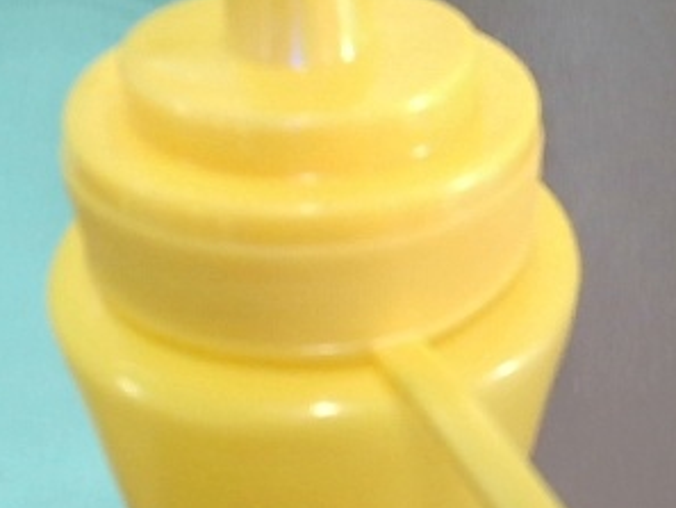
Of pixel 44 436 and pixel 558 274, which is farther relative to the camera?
pixel 44 436

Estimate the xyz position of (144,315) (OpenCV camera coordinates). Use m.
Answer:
(-0.014, 0.005, 0.066)

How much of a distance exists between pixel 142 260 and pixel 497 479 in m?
0.03

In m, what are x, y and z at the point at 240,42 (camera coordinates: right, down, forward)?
(-0.007, -0.015, 0.066)

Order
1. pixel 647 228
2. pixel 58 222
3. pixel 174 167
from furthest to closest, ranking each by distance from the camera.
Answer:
1. pixel 58 222
2. pixel 647 228
3. pixel 174 167

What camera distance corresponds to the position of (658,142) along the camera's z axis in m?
0.24

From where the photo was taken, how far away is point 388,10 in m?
0.07

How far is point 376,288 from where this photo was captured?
6.3 cm

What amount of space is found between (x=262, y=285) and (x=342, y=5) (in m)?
0.02

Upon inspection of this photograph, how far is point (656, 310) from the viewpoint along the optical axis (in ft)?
0.76

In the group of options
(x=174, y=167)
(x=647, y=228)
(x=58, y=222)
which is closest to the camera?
(x=174, y=167)

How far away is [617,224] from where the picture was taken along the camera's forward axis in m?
0.24

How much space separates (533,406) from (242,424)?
26 mm

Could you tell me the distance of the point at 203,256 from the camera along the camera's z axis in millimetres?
62

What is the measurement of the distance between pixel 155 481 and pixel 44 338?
0.645ft

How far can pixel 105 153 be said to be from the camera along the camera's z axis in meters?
0.07

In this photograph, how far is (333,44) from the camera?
0.07 meters

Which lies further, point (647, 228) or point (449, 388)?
point (647, 228)

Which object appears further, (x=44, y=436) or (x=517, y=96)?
(x=44, y=436)

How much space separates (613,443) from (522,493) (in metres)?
0.17

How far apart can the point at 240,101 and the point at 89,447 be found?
19.8 centimetres

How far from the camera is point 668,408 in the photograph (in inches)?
8.83

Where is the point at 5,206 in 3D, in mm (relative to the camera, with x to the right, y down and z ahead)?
(-96, -13, 268)
